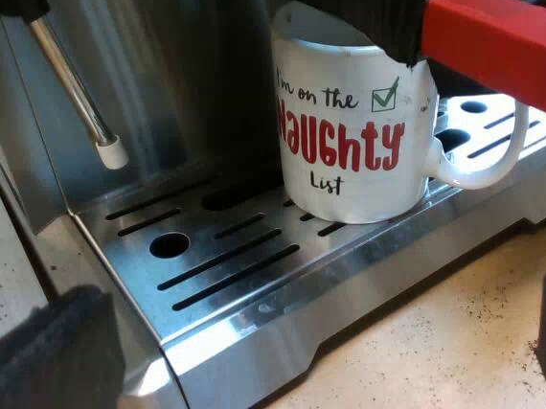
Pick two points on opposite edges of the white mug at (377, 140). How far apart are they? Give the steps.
Actual size ~ 11.1 cm
Edges: (276, 94), (480, 188)
Size in pixels = sqrt((480 - 276)**2 + (188 - 94)**2) = 225 px
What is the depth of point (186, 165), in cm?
33.1
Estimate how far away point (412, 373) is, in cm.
28.4
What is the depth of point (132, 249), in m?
0.278
